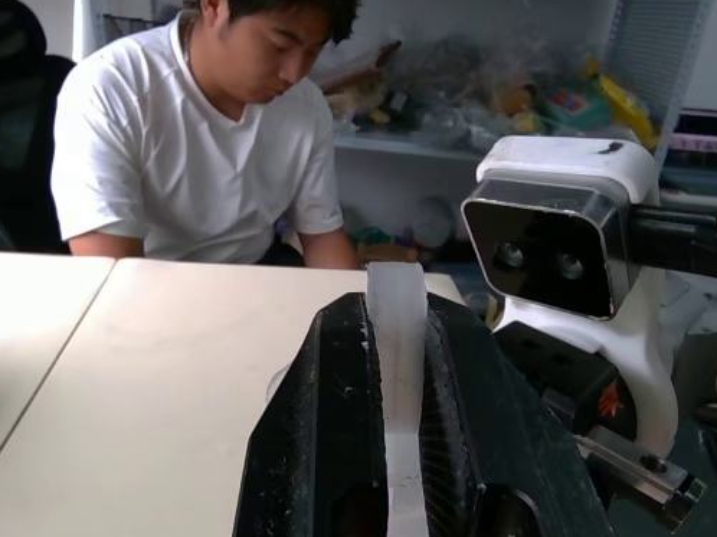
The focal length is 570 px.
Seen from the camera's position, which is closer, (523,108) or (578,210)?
(578,210)

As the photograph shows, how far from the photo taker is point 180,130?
0.822m

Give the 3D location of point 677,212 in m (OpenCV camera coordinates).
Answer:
(0.075, -0.013, 0.137)

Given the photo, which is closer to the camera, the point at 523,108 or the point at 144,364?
the point at 144,364

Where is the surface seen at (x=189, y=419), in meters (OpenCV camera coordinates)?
(-0.123, 0.110, 0.407)

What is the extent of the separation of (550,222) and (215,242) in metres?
0.847

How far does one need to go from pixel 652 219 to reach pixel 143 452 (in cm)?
34.4

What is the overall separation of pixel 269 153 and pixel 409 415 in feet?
2.910

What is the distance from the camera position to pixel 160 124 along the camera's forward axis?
31.68 inches

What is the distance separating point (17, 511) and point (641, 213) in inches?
13.95

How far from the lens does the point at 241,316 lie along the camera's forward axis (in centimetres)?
55.0

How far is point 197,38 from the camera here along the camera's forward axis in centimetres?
79.9

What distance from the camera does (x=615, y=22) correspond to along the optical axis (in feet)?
5.460

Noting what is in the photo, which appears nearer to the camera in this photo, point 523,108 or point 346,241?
point 346,241

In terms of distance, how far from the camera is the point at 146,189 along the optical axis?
0.827m

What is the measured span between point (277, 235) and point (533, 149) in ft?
3.195

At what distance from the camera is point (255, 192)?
3.069 feet

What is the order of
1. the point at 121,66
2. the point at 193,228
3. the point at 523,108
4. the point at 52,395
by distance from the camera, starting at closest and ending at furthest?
the point at 52,395 → the point at 121,66 → the point at 193,228 → the point at 523,108

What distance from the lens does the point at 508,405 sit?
0.069 metres

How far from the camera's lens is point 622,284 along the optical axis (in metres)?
0.149

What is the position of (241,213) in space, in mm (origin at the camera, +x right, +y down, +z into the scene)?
(-194, -90, 929)

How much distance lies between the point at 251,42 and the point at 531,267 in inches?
27.37

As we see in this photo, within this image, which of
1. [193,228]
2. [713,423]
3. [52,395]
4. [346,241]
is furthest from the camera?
[346,241]
